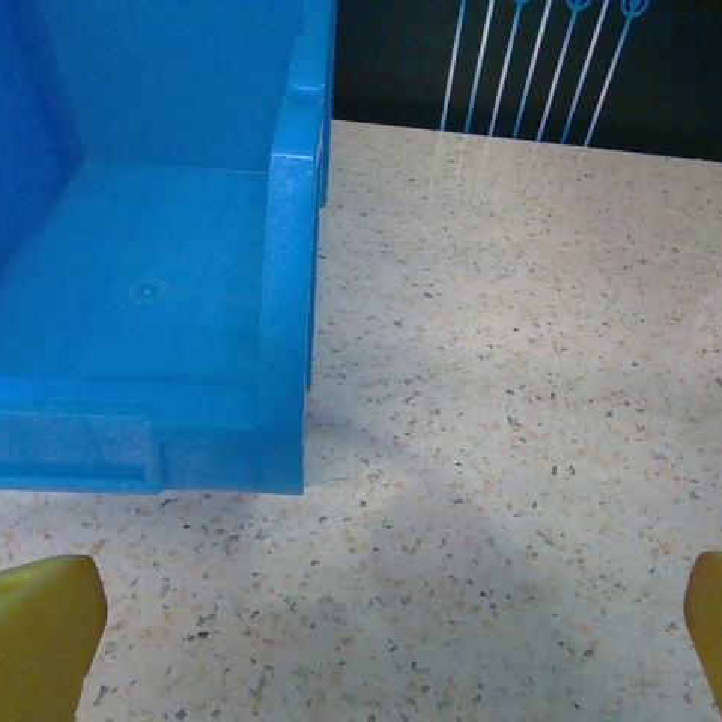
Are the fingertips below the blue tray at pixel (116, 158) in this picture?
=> Yes.
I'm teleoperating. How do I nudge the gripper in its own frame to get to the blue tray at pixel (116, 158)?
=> You'd move 15.2 centimetres to the left, 3.2 centimetres up and 27.4 centimetres forward.
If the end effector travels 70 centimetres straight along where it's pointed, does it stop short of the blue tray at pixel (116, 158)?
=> no
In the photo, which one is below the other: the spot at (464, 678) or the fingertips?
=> In the photo, the spot at (464, 678) is below the fingertips.
